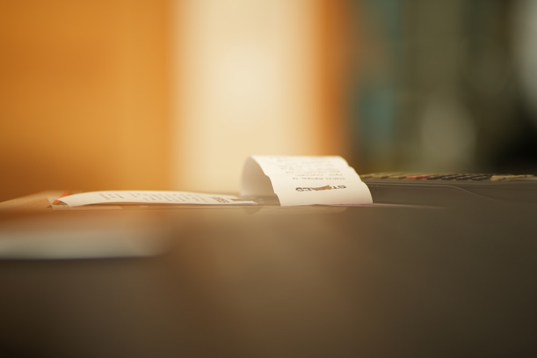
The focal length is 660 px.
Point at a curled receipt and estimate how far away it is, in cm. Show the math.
Pixel: (304, 180)
Endpoints: (242, 175), (368, 189)
Span in pixels = √((368 - 242)² + (189 - 175)²) = 127 px
Physical span ≈ 10.6 cm
Distance = focal length · physical span / span in pixels = 660 · 10.6 / 127 = 55.1 cm
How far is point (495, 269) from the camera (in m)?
0.45
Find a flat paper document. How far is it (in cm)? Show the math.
Pixel: (150, 198)
Endpoints: (58, 198), (255, 203)
Span in pixels = √((255 - 58)² + (203 - 198)²) = 197 px
Physical span ≈ 16.2 cm
Distance = focal length · physical span / span in pixels = 660 · 16.2 / 197 = 54.3 cm
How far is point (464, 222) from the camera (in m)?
0.47
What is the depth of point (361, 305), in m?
0.43
